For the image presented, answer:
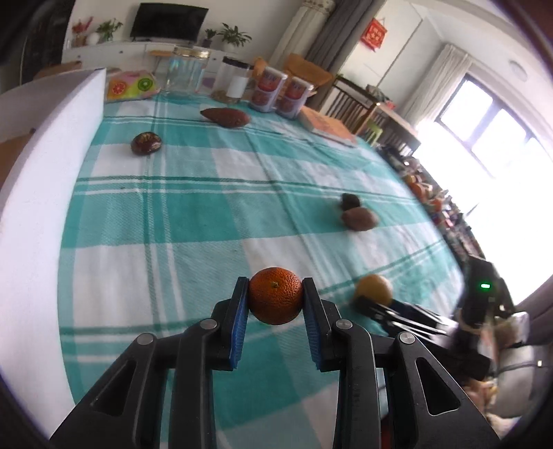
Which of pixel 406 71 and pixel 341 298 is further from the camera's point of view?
pixel 406 71

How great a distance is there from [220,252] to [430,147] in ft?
11.429

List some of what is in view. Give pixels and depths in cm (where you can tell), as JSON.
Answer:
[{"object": "yellow fruit", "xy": [374, 290], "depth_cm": 21.9}, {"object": "book", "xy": [328, 130], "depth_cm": 57.6}, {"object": "green checked tablecloth", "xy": [180, 214], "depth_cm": 21.5}, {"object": "small dark orange tangerine", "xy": [274, 299], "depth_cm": 10.4}, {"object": "white board", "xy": [44, 194]}]

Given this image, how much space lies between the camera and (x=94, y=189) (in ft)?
0.586

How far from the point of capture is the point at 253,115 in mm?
471

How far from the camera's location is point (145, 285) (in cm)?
15.5

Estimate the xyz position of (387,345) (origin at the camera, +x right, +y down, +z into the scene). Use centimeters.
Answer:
(4.5, 4.7, 6.7)

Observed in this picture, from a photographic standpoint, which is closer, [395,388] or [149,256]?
[395,388]

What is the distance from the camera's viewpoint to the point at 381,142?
290.5 centimetres

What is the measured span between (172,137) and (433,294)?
1.881 ft

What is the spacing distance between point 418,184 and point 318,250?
0.811 meters

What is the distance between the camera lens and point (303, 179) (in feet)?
1.196

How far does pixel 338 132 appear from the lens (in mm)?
608

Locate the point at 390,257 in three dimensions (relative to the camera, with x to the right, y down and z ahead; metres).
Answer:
(0.210, 0.052, 0.340)

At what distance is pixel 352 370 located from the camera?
5.2 cm

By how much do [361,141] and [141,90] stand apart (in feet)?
2.598

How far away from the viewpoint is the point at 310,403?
0.144m

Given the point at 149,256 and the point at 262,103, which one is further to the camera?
the point at 262,103
